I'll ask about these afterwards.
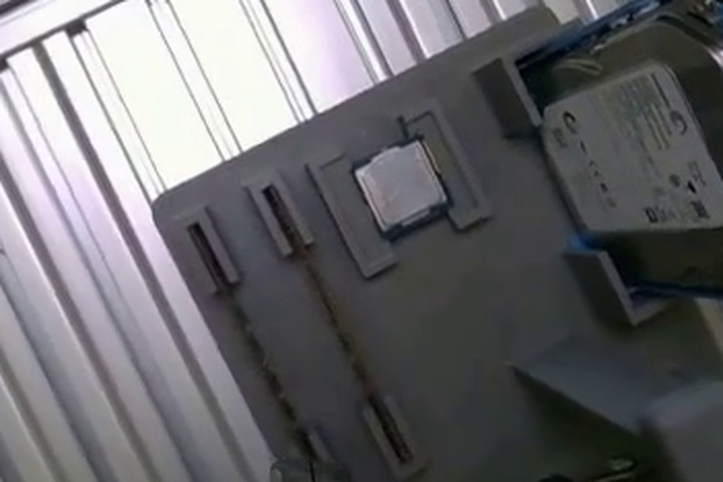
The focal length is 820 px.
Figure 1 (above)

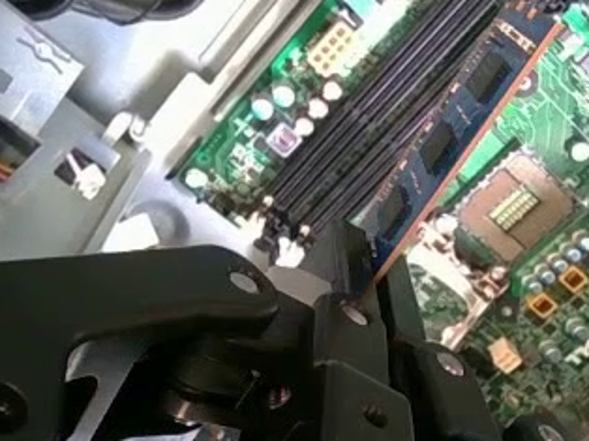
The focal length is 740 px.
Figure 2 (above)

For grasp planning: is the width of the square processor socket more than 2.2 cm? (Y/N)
Y
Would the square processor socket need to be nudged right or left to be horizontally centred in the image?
left
